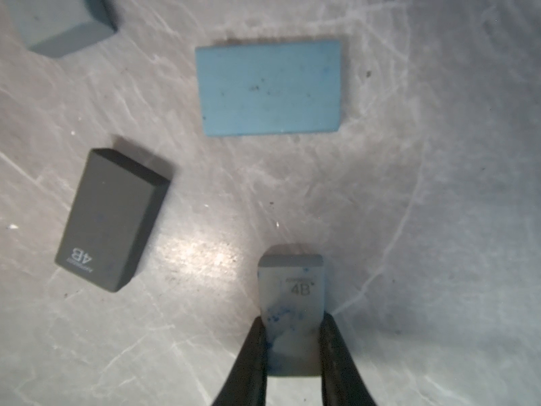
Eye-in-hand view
Suppose the right side of the image were blacked out. Would the grey eraser seen at (60,26) be hidden?
Answer: No.
If the grey eraser seen at (60,26) stays put and the blue eraser seen at (269,88) is nudged sideways toward it, is the blue eraser seen at (269,88) nudged right or left?
Answer: Left.
Would the black eraser seen at (120,192) be in the half of this photo touching the neighbouring image if the neighbour went on the right?
Answer: No.
If the photo is rotated 180 degrees, on which side of the black eraser seen at (120,192) does the blue eraser seen at (269,88) appear, left or right?
Answer: Left.
